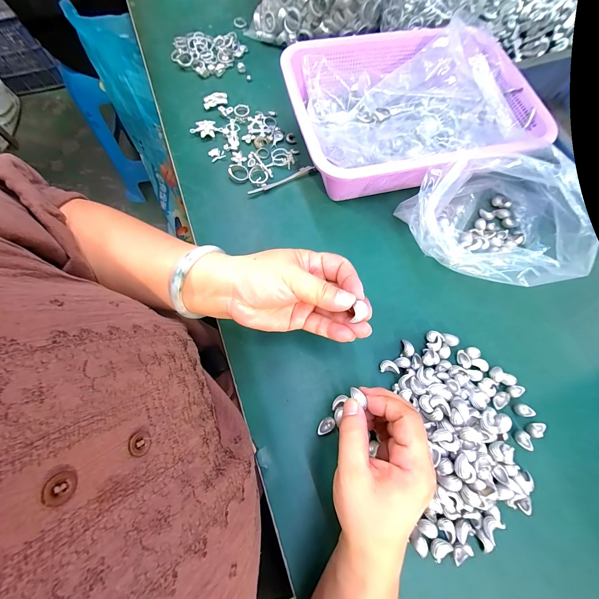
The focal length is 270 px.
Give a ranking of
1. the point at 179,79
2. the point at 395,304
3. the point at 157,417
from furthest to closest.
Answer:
the point at 179,79, the point at 395,304, the point at 157,417

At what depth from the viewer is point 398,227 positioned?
357 millimetres

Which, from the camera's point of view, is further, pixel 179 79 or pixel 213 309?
pixel 179 79

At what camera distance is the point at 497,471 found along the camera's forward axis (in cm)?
25.8

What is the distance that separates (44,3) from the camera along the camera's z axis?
0.587 m

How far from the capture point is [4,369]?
0.399ft

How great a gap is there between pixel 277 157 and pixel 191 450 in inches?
14.38

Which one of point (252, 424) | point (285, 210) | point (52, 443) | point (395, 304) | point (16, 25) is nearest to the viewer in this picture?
point (52, 443)

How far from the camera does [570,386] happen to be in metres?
0.300

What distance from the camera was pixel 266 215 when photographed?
0.356m

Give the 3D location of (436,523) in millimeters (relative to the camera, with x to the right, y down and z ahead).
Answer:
(126, 206, 246)

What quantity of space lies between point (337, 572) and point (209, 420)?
0.138 meters

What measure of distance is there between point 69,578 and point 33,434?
0.200ft

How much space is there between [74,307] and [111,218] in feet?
0.397

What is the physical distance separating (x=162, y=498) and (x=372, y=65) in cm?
52.8

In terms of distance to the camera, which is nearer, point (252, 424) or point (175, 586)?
point (175, 586)

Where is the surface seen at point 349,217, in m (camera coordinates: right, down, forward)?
(0.067, -0.110, 0.361)

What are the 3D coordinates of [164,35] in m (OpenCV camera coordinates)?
(-0.228, -0.444, 0.452)

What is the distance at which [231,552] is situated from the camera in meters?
0.161

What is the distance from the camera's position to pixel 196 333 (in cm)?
32.7

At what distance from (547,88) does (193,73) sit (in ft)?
1.830

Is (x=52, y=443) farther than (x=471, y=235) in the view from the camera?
No

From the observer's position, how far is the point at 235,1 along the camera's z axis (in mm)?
486
